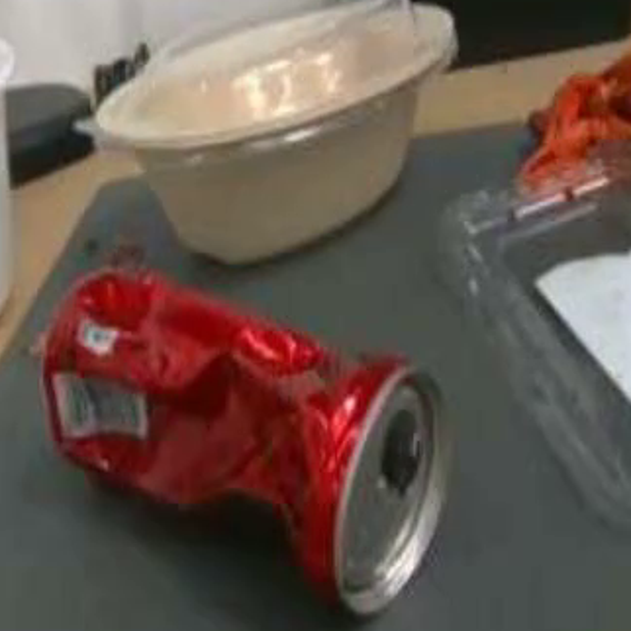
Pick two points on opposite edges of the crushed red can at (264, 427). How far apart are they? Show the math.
Actual span ≈ 13.4 cm
Opposite edges: (53, 312), (440, 523)
Span in the image = √((440 − 53)² + (523 − 312)²) = 441 px
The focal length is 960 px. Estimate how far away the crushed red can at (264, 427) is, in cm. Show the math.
Distance from the camera = focal length × actual span ÷ span in the image = 960 × 13.4 ÷ 441 = 29.2 cm
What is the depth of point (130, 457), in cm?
30.3
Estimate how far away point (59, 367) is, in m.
0.31
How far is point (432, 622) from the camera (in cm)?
25.1
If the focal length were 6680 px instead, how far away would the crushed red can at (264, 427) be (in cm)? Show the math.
Distance from the camera = focal length × actual span ÷ span in the image = 6680 × 13.4 ÷ 441 = 203.0 cm
